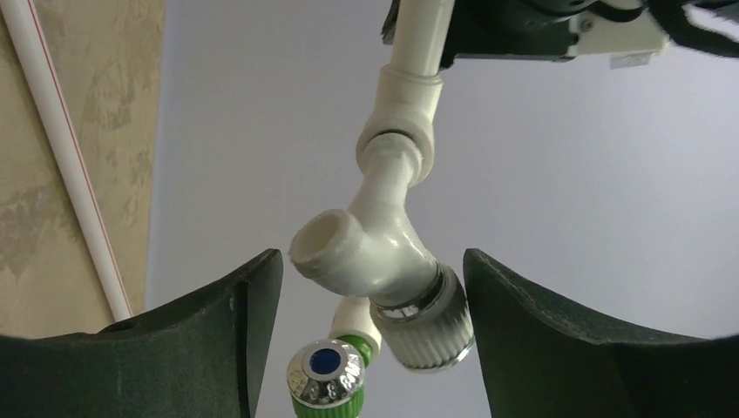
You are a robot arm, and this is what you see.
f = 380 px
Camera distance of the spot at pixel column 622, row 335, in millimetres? Around 65 millimetres.
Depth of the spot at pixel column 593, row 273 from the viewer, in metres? The spot at pixel column 593, row 273 sits about 0.723 metres away.
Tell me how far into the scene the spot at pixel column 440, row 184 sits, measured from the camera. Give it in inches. Around 27.3 inches.
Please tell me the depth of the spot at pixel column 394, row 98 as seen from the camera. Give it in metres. The camera is 0.187 metres from the spot at pixel column 394, row 98.
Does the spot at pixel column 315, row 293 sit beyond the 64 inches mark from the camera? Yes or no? no
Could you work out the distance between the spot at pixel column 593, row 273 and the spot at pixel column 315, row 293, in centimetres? About 53.8 centimetres apart.
